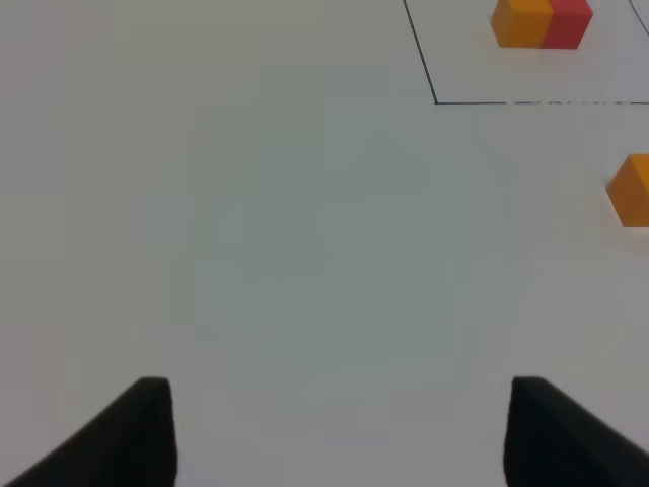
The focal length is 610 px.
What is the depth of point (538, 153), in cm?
42.3
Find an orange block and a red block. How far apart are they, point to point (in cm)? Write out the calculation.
Orange block: at (519, 20), depth ≈ 47.8 cm
Red block: at (564, 38), depth ≈ 49.2 cm
Offset across the image ≈ 4.1 cm
Depth offset = 49.2 − 47.8 = 1.4 cm
Total distance = √(offset across the image² + depth offset²) = √(4.1² + 1.4²) = 4.3 cm
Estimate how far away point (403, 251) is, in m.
0.362
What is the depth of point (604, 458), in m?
0.090
